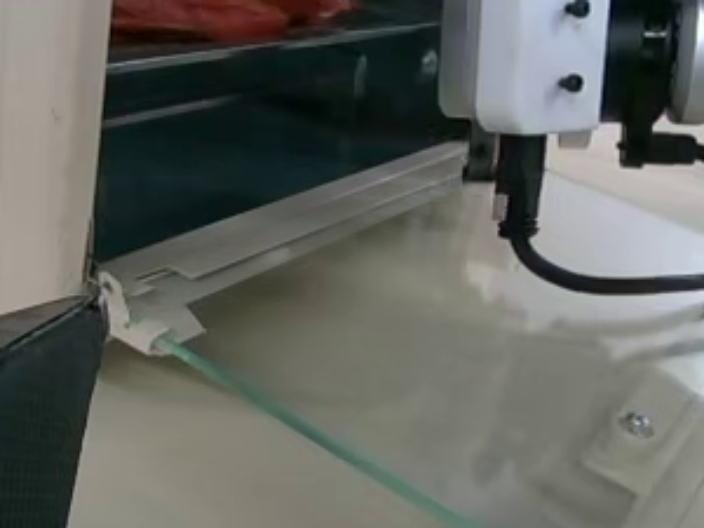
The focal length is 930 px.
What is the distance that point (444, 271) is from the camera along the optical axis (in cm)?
38.2

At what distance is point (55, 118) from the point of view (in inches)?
8.38

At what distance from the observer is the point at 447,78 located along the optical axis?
287mm

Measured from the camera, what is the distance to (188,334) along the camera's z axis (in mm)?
243

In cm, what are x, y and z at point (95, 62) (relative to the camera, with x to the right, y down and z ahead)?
(-5.7, -4.5, 20.7)

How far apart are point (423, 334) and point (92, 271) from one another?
5.40 inches

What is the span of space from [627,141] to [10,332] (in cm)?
25.2

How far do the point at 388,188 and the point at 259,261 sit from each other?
3.11 inches

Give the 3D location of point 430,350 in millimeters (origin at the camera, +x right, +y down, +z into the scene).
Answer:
(28, 31, 328)

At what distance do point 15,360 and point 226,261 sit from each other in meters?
0.184

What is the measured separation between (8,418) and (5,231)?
6.88 inches

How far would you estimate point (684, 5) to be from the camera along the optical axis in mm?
278

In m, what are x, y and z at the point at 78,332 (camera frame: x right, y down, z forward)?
(-0.027, 0.007, 0.091)

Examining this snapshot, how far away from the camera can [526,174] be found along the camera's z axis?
0.299 metres

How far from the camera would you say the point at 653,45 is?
28.0 centimetres

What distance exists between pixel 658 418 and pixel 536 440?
51 millimetres

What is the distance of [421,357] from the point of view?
1.058ft

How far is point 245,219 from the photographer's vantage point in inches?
11.18
